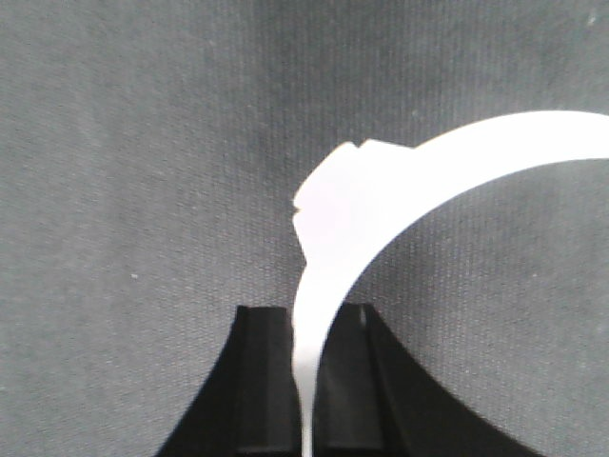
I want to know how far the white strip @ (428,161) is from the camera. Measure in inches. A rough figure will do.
It's 4 in away.

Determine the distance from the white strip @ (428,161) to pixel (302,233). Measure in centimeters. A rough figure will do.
Just about 3 cm.

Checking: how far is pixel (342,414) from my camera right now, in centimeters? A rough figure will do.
Looks like 8 cm.

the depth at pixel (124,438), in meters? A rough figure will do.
Somewhere near 0.23 m.

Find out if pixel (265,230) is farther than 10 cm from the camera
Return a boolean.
true

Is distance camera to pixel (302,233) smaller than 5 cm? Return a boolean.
false

